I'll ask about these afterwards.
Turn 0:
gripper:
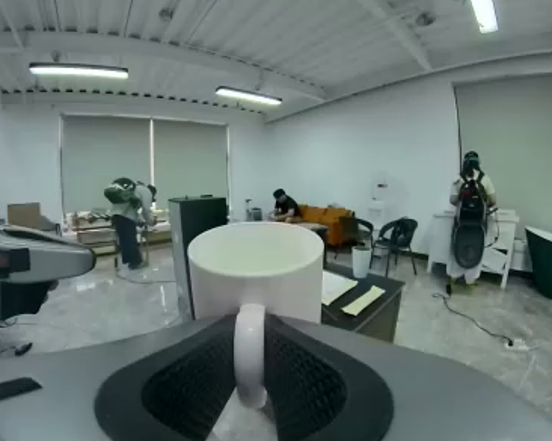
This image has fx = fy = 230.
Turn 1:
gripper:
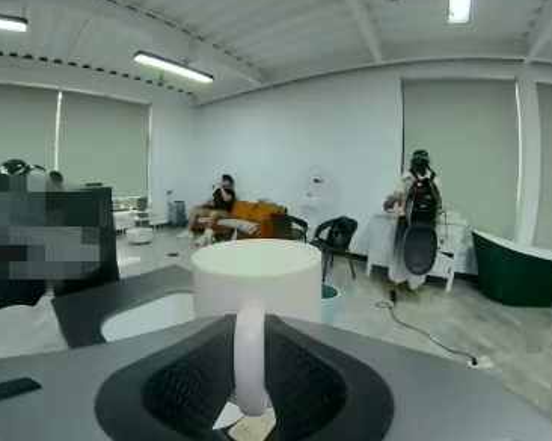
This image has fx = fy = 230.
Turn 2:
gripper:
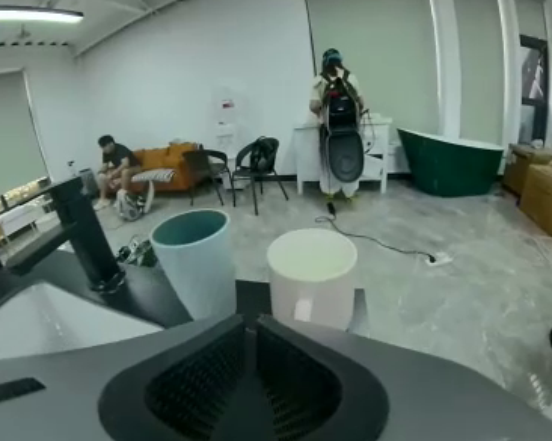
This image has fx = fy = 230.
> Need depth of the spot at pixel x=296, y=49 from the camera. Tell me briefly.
The depth is 2.27 m.
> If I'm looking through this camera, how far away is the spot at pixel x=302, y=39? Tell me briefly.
The spot at pixel x=302, y=39 sits about 2.21 m away.
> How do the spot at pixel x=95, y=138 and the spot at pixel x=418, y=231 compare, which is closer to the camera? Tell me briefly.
The spot at pixel x=418, y=231 is nearer.
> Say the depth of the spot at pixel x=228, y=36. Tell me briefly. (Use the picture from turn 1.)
Maybe 2.22 m.
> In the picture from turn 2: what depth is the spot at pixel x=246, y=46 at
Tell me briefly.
I'd say 2.32 m.
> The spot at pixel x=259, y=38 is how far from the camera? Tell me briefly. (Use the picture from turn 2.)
I'd estimate 2.25 m.
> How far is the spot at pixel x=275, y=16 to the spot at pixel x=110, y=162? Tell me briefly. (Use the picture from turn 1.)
Looks like 3.45 m.
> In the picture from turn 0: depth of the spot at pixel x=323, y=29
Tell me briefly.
About 2.00 m from the camera.
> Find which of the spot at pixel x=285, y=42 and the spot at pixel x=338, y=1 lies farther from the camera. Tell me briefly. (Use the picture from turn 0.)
The spot at pixel x=285, y=42.
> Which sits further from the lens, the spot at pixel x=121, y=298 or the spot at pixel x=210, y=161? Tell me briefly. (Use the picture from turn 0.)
I'd go with the spot at pixel x=210, y=161.
